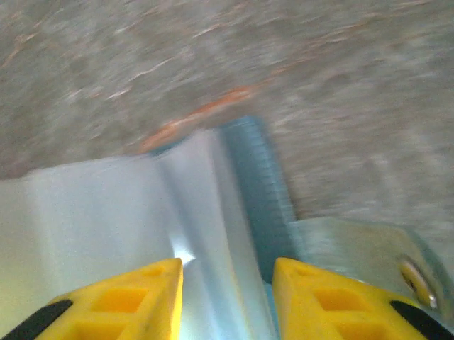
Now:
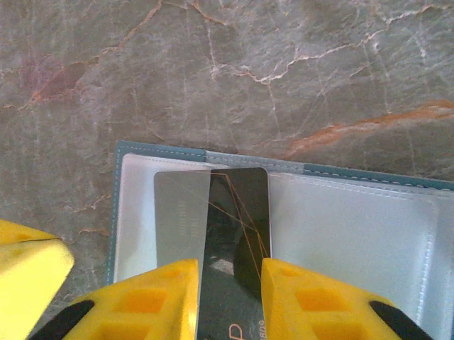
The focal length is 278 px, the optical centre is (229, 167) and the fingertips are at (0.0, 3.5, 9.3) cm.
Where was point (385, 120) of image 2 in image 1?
[205, 109]
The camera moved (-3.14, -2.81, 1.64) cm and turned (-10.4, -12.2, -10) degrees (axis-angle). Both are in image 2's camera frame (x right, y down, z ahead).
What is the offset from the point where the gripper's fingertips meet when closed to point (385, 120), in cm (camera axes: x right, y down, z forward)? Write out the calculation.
Match in image 1: (205, 109)
Lens distortion: small
Without the rotation = (205, 109) rotated by (10.4, 12.2, 10) degrees = (280, 55)
Disparity in x = 280 - 385 = -105 px
Pixels from centre = 280 - 229 = 51 px
Depth = (focal length * move right - pixels from centre * move ahead) / disparity = (278 * (-3.14) - 51 * 1.64) / (-105) = (-872.92 - 83.64) / (-105) = -956.56 / (-105) = 9.1 cm
Right of the camera = (x - centre x) * depth / focal length = (385 - 229) * 9.1 / 278 = 5.1 cm
Down from the camera = (y - centre y) * depth / focal length = (120 - 167) * 9.1 / 278 = -1.5 cm
Offset = (right, down, depth) - fingertips = (5.1, -1.5, 9.1) - (0.0, 3.5, 9.3) = (5.1, -5.0, -0.2) cm
Between the fingers? no
